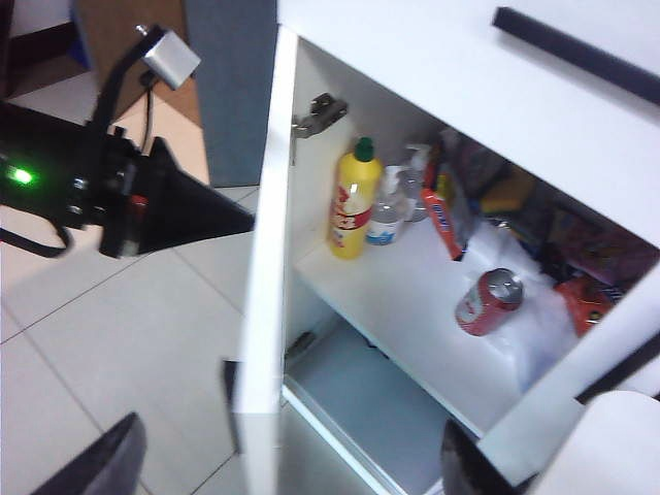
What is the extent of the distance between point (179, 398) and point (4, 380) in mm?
408

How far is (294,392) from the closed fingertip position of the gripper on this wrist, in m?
1.025

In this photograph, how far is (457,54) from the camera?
35.2 cm

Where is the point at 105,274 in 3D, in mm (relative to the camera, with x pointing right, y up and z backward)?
(-637, -80, -1305)

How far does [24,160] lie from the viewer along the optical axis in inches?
9.70

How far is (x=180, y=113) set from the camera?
1802 mm

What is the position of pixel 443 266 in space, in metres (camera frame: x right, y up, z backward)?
(0.187, -0.036, -0.811)

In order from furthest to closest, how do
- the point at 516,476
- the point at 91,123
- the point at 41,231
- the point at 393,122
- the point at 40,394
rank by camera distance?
the point at 41,231 → the point at 40,394 → the point at 393,122 → the point at 516,476 → the point at 91,123

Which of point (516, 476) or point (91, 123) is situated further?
point (516, 476)

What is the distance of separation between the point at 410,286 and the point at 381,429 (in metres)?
0.408

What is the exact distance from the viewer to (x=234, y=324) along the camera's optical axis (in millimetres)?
1249

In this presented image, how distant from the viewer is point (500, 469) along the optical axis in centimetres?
61.8

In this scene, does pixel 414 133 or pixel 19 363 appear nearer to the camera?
pixel 414 133

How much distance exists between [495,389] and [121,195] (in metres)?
0.588

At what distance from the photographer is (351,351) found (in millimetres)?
1130

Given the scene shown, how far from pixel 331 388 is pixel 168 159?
0.860 meters

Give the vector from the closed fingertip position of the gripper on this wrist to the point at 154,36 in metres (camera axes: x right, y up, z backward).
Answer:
(-0.085, 0.145, -0.148)

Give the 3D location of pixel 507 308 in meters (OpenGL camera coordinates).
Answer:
(0.237, -0.087, -0.648)

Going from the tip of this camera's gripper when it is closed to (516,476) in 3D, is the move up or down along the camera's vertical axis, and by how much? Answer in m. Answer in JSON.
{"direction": "down", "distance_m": 0.256}

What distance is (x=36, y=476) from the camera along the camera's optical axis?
97.3 centimetres

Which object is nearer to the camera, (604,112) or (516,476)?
(604,112)

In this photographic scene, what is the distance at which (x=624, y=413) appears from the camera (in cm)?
36.4

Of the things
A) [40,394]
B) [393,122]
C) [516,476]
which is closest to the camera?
[516,476]

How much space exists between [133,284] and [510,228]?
99.4 cm

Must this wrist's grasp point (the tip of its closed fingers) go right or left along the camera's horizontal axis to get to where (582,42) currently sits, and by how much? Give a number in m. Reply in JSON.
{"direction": "right", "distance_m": 0.157}

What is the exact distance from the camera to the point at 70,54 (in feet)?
6.444

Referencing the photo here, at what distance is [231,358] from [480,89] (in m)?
0.997
